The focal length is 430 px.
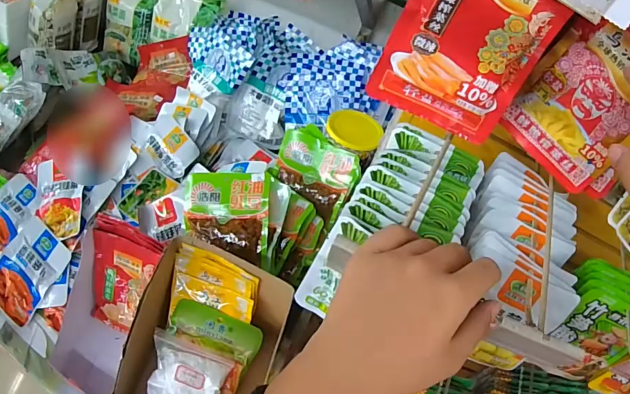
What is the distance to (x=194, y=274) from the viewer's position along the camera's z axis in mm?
578

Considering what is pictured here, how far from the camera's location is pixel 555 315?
36.0cm

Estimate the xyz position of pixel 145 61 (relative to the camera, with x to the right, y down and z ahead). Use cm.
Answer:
(-45.5, -33.2, 98.8)

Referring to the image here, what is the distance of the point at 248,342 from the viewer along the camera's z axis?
57.3 cm

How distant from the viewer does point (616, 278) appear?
0.38 metres

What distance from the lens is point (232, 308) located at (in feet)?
1.88

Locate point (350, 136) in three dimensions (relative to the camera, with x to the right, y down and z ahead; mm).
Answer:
(59, -101, 720)

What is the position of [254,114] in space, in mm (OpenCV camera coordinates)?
(-136, -171, 892)

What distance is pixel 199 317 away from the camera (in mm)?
564

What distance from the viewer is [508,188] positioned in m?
0.43

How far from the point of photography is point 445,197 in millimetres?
413

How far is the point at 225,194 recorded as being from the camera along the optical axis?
64.8 cm
